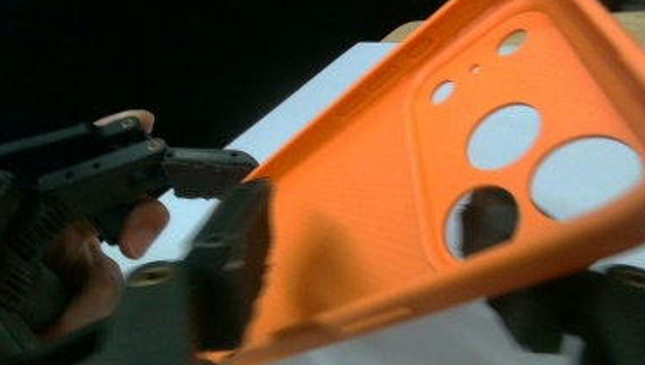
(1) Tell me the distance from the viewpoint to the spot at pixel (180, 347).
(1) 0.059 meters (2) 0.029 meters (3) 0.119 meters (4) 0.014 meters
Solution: (1)
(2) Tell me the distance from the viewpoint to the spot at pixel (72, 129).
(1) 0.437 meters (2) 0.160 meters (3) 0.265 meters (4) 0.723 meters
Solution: (2)
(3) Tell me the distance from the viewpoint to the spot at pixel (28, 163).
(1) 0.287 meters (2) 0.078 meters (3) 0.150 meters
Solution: (3)
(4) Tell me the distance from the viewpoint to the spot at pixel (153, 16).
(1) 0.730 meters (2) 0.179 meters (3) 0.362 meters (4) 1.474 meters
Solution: (1)
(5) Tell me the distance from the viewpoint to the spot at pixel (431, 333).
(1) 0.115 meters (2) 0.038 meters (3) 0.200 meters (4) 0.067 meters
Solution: (3)
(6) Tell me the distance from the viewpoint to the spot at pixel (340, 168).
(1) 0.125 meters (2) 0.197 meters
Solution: (1)
